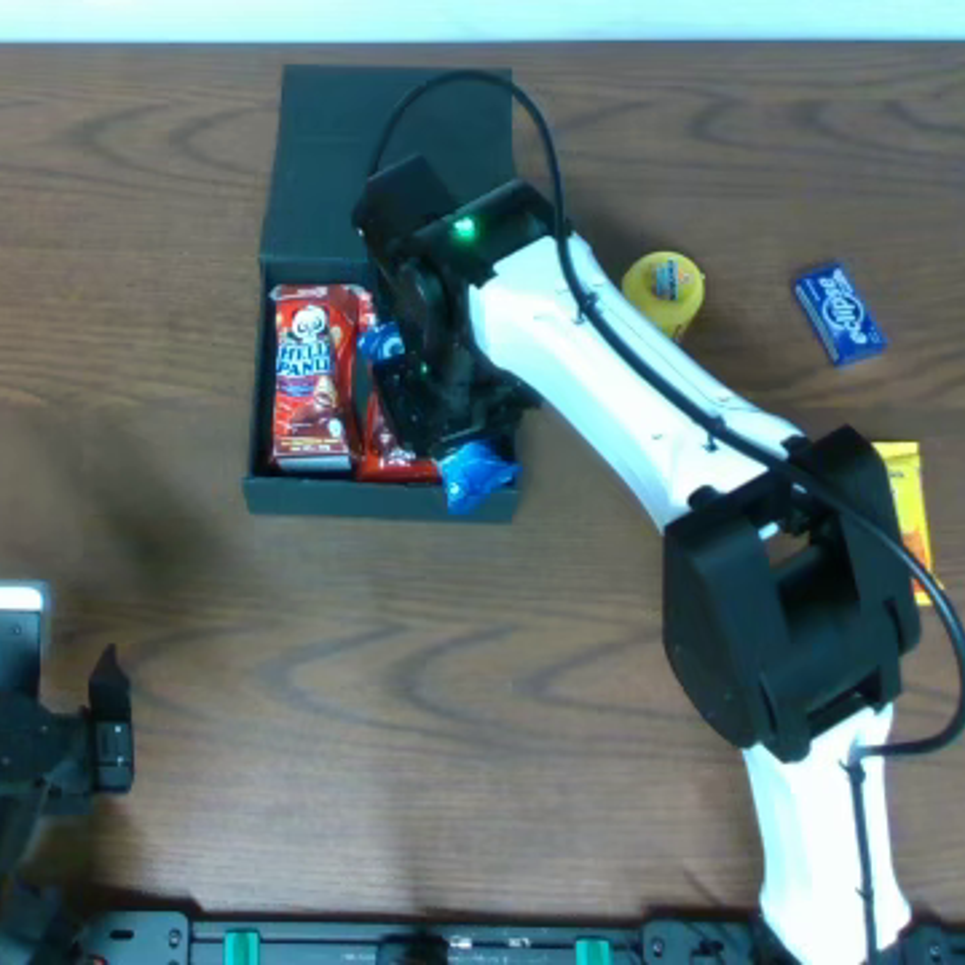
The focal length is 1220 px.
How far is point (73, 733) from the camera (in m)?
0.619
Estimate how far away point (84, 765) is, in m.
0.629
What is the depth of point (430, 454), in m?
0.807
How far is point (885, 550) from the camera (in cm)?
51.2
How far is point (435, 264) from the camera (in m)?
0.635
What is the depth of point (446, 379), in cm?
74.2
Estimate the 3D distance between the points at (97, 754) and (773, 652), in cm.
34.9
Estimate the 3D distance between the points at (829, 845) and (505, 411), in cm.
32.6
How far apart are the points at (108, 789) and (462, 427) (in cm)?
31.3
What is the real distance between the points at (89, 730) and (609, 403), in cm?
30.5
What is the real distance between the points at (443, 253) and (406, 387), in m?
0.184
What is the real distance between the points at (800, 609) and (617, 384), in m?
0.126
